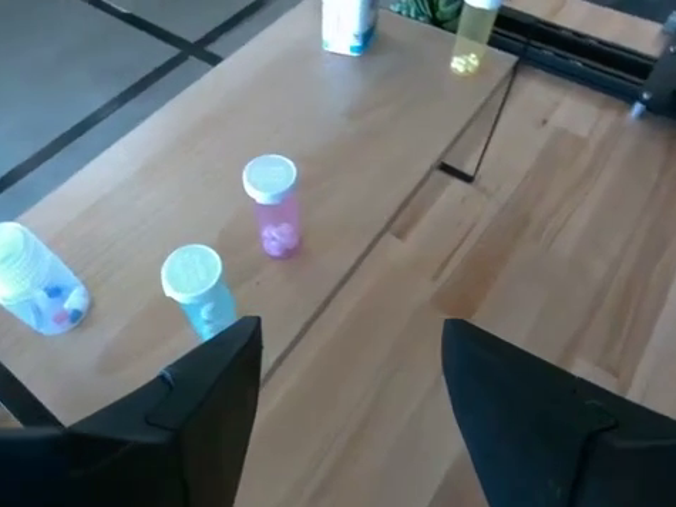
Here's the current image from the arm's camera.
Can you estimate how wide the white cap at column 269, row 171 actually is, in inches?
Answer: approximately 1.0 in
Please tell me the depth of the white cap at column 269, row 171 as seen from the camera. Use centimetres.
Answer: approximately 23.0 cm
